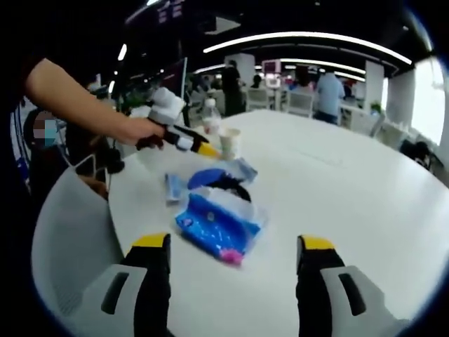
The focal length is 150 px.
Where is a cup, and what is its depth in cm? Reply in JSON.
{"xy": [234, 142], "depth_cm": 41.8}
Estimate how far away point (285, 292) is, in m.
0.146
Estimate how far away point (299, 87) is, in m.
2.213
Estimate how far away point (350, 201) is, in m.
0.269
